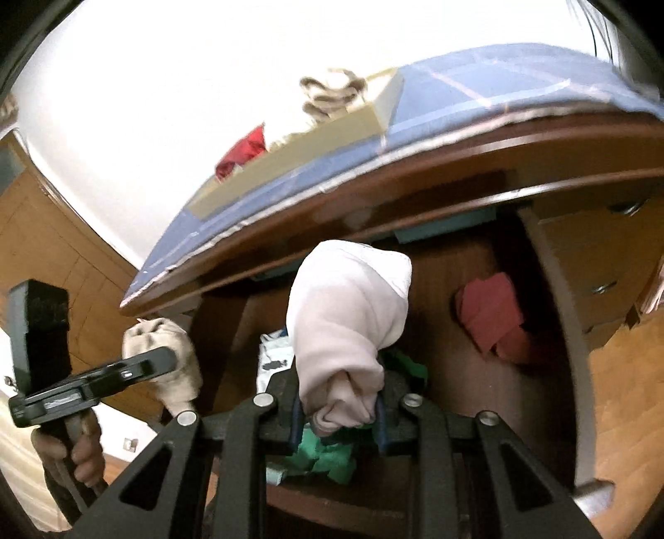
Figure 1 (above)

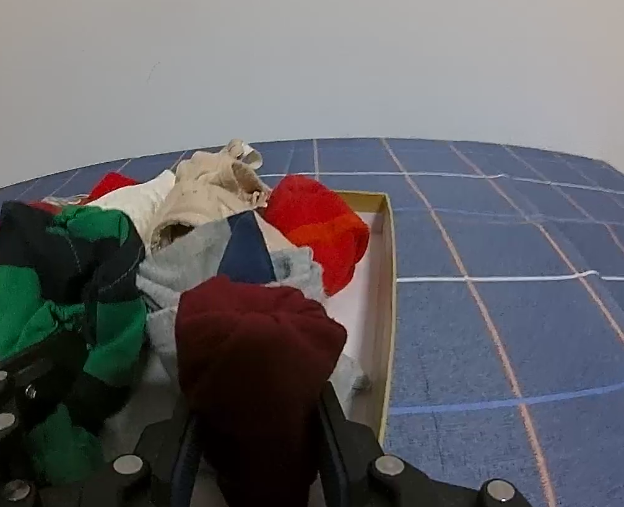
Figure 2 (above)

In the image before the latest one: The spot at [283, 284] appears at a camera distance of 39.7 cm.
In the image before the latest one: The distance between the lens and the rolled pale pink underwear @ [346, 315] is 9.6 cm.
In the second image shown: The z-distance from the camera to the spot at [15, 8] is 41.6 cm.
